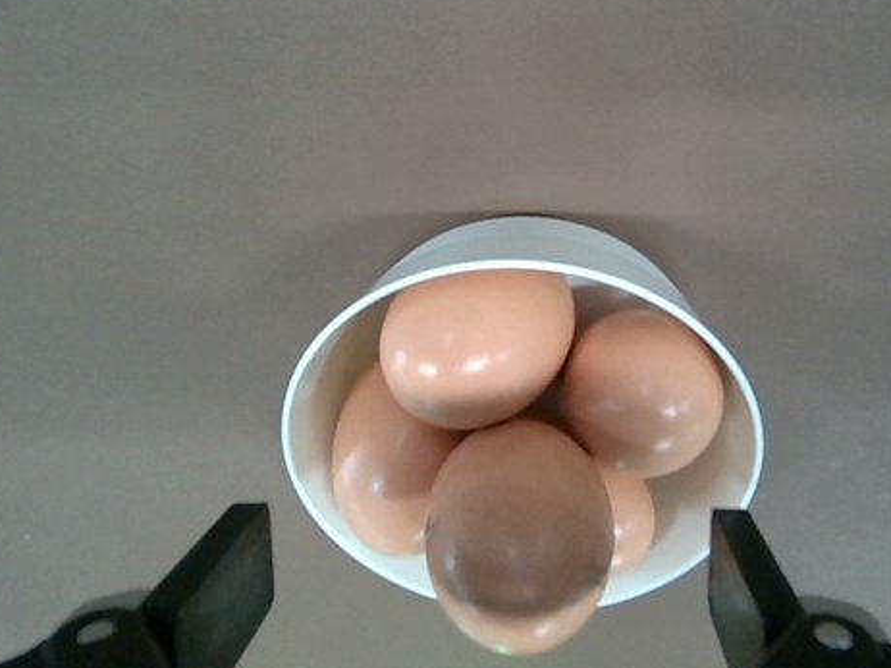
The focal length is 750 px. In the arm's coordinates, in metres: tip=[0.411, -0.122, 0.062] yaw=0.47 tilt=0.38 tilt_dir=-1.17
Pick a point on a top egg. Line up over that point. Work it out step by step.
Top egg: pixel (519, 529)
Where the gripper would land: (497, 524)
Gap right in the image ≈ 0.005 m
Gap up in the image ≈ 0.008 m
Image right, in the arm's axes = (cos(yaw), sin(yaw)) = (cos(0.47), sin(0.47)) = (0.892, 0.453)
Image up, in the arm's axes = (-sin(yaw), cos(yaw)) = (-0.453, 0.892)
Move = gap right × image right + gap up × image up = 0.005 × (0.892, 0.453) + 0.008 × (-0.453, 0.892) = (0.001, 0.009) m
Goal = tip + move = (0.411, -0.122) + (0.001, 0.009) = (0.412, -0.113) m
Distance to move = √(0.001² + 0.009²) = 0.009 m
Lined up to begin with (within 0.02 m)? 0.009 < 0.02, so yes
